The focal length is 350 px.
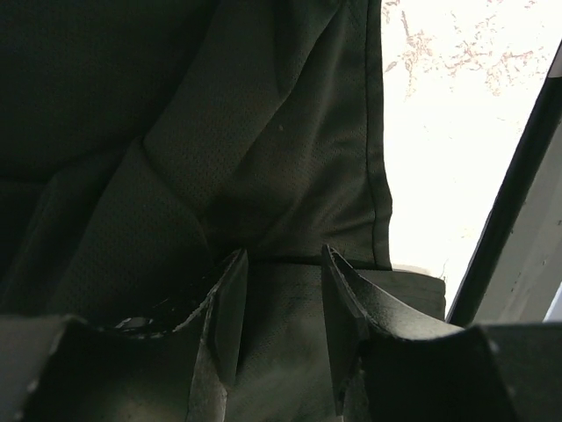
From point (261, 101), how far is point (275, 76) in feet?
0.037

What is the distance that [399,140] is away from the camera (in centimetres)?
17.6

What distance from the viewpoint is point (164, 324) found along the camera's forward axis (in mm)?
70

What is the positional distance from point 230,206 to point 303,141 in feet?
0.130

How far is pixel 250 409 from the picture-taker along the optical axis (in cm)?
17.1

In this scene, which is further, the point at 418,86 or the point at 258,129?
the point at 418,86

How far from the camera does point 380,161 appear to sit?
0.172m

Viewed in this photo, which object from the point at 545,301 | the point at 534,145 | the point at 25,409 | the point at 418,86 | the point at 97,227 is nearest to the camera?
the point at 25,409

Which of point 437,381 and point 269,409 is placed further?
point 269,409

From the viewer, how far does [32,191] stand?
0.105 metres

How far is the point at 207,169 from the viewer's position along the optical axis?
0.110 m

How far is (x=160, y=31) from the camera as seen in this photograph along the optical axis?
0.359 ft

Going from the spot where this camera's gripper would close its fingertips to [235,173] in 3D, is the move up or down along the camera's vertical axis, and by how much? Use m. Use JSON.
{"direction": "up", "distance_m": 0.033}

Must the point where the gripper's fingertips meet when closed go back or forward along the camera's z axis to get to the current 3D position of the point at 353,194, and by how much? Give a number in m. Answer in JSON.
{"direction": "forward", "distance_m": 0.020}

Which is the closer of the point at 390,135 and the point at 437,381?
the point at 437,381

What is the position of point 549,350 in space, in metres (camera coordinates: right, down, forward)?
(0.025, 0.013, 0.032)

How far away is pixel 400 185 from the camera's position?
0.611ft

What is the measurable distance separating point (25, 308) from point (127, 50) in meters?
0.084

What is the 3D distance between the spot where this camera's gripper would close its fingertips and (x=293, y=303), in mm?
26

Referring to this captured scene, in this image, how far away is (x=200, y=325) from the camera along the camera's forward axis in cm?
7.3

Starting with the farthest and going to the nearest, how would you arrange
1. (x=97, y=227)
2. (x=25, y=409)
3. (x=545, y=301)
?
(x=545, y=301)
(x=97, y=227)
(x=25, y=409)

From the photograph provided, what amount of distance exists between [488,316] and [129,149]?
29.1 cm

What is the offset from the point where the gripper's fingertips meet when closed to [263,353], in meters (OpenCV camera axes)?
(-0.008, 0.044, 0.002)

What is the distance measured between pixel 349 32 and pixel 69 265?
0.437 feet

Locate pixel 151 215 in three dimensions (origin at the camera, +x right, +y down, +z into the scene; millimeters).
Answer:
(-40, 1, 102)

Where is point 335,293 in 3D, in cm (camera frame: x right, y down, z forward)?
(1.5, 2.4, 10.4)
